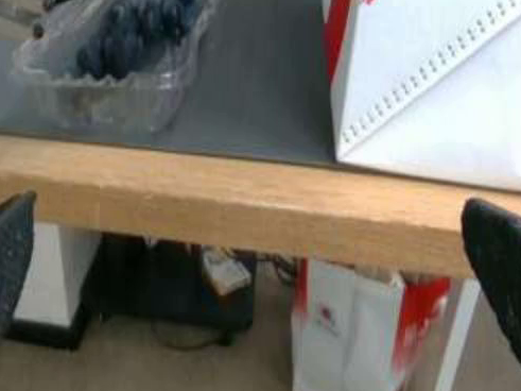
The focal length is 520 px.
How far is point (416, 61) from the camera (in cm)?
25.9
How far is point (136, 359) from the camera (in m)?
1.271
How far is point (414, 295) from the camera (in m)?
1.006
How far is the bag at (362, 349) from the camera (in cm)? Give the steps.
True span: about 25.7 cm
Endpoints: (292, 339), (415, 358)
Span in the image = sqrt((415 - 292)^2 + (358 - 339)^2) = 124 px
Depth = focal length * true span / span in the image = 520 * 25.7 / 124 = 107.8 cm
